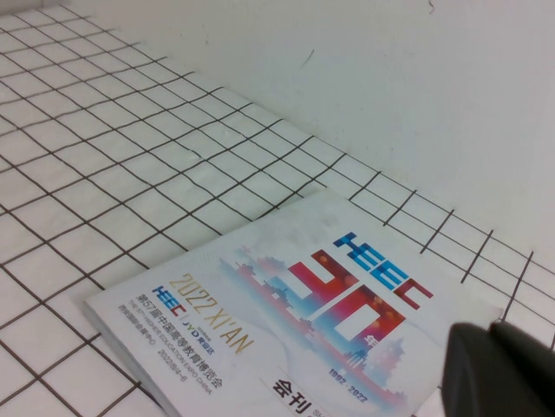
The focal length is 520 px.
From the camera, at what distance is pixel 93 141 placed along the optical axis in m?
0.552

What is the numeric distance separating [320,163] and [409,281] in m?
0.201

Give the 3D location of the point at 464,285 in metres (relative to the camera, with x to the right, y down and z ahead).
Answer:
(0.187, 0.065, 0.525)

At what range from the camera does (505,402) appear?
3.25 inches

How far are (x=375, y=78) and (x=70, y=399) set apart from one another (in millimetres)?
453

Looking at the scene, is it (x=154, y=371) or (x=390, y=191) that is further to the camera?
(x=390, y=191)

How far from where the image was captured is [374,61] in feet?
1.949

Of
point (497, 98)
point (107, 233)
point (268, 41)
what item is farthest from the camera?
point (268, 41)

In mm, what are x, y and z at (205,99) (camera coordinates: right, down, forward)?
(-91, -154, 677)

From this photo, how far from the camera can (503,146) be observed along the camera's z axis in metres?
0.561

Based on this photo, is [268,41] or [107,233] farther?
[268,41]

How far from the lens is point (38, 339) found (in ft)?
1.200

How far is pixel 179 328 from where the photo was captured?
38.2 centimetres

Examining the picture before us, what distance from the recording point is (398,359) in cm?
41.1

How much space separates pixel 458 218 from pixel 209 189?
0.954 ft

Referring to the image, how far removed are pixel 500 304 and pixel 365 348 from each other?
18.4 centimetres

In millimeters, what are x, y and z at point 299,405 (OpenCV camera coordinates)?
(16, 126, 359)

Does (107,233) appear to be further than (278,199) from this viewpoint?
No

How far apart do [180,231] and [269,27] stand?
0.997ft

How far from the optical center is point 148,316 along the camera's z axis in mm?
383

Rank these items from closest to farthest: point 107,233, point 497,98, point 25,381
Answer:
point 25,381 → point 107,233 → point 497,98

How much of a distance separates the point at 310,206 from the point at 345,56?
19.3cm

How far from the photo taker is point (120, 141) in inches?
22.20
